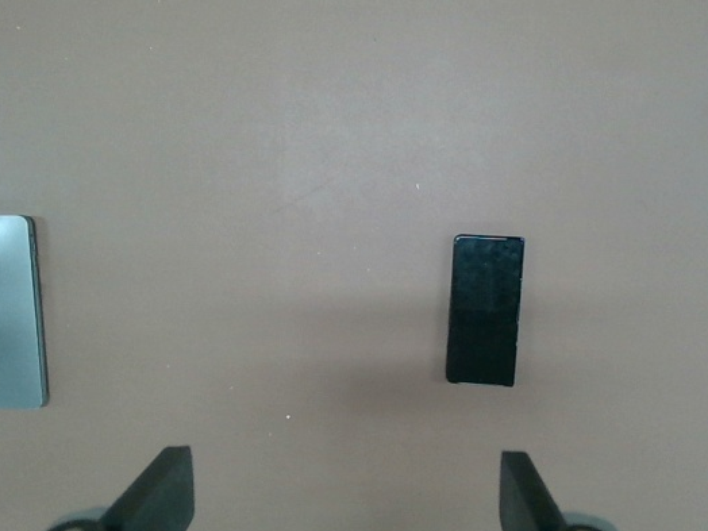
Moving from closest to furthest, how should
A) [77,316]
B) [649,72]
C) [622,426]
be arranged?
[649,72], [622,426], [77,316]

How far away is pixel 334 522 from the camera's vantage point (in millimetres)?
583

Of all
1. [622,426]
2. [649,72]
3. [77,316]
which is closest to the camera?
[649,72]

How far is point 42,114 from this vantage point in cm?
56.8

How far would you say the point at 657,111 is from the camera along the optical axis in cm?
50.9

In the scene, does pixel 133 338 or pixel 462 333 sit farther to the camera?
pixel 133 338

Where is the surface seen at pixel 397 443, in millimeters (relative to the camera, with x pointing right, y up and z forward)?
(49, -195, 567)

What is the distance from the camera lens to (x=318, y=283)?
0.56 meters

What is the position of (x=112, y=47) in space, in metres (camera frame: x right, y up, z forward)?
(-0.248, 0.225, 0.555)

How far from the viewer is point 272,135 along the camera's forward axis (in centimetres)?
54.8

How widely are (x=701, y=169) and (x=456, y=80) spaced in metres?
0.27

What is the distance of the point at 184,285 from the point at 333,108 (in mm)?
245

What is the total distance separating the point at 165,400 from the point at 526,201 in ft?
1.46

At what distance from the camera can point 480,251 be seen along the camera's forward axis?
53.7 centimetres

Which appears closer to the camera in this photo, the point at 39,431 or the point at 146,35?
the point at 146,35

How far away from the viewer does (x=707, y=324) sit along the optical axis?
1.717 ft

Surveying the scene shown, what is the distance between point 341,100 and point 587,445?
45.0 centimetres

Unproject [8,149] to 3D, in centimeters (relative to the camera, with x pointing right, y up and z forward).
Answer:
(-36.5, 12.3, 57.5)

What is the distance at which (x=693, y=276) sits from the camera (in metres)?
0.52

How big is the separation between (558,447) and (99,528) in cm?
53.5

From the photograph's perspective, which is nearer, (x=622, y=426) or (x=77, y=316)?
(x=622, y=426)

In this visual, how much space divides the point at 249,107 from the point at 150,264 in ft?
0.65

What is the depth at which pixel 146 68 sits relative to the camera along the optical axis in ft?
1.82
